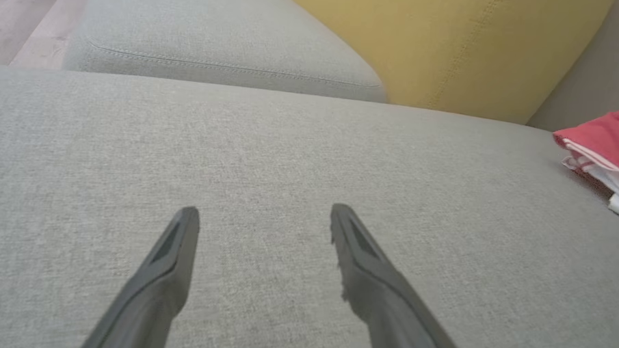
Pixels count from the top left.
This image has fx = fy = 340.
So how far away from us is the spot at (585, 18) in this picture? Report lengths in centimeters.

63.3 cm

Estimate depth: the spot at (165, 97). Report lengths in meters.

0.283 m

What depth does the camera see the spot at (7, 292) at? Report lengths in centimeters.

11.4 cm

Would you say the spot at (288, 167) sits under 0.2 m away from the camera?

no

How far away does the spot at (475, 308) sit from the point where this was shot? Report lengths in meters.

0.192 m

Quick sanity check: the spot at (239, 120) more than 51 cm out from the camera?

no

